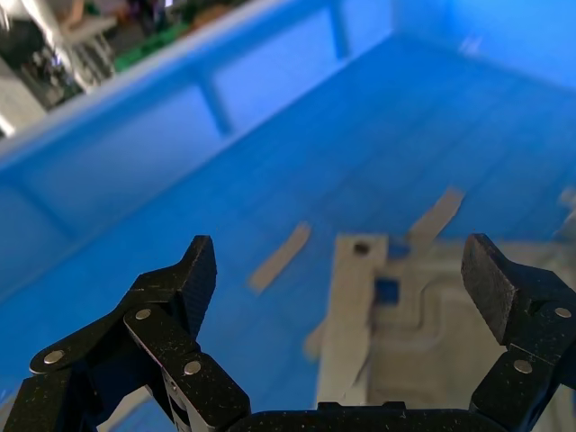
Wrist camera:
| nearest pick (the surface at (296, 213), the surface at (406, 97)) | surface at (296, 213) |
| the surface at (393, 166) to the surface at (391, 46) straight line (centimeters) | 16.0 |
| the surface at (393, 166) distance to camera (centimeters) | 29.3 |
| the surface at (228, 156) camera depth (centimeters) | 33.8 |
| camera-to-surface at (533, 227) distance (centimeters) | 24.0 |
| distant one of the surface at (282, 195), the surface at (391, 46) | surface at (391, 46) |
